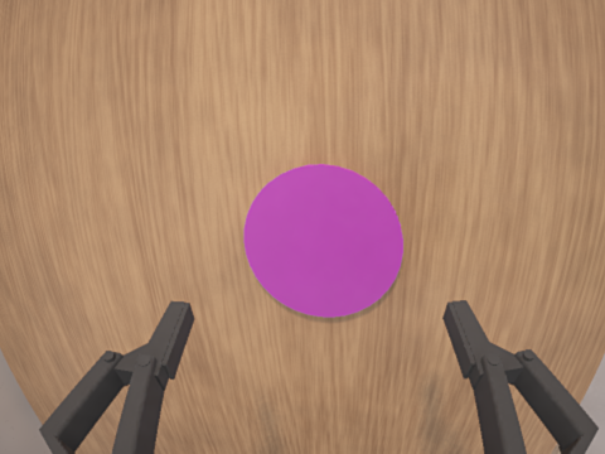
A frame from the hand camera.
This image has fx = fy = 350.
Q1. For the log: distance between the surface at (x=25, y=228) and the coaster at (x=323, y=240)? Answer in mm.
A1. About 281 mm apart.

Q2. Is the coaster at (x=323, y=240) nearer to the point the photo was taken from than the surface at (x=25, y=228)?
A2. yes

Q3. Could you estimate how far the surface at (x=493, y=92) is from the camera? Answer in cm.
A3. Maybe 14.4 cm.

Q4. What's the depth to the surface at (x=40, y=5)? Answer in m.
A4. Approximately 0.184 m.

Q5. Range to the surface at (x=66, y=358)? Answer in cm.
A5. I'd say 30.3 cm.

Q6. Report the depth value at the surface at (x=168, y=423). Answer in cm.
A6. That's 28.7 cm.

